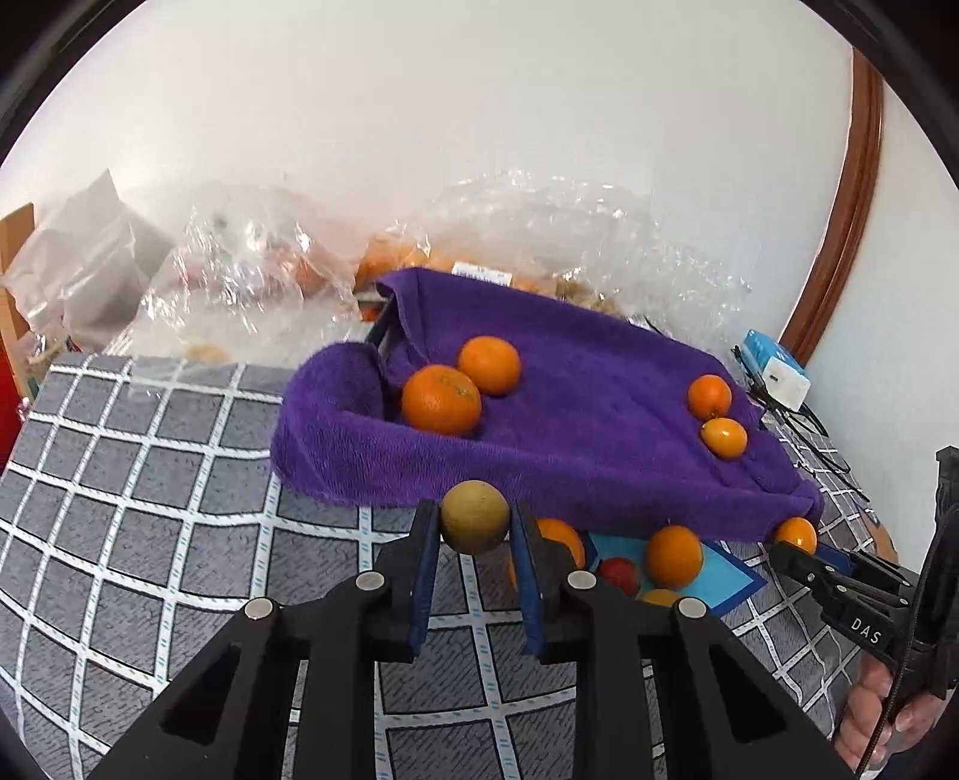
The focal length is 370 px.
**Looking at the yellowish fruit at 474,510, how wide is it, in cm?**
Approximately 2.1 centimeters.

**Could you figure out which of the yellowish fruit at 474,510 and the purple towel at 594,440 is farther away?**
The purple towel, I'd say.

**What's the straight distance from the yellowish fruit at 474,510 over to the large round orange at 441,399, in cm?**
8.0 centimeters

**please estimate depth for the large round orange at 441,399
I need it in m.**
The depth is 0.177 meters.

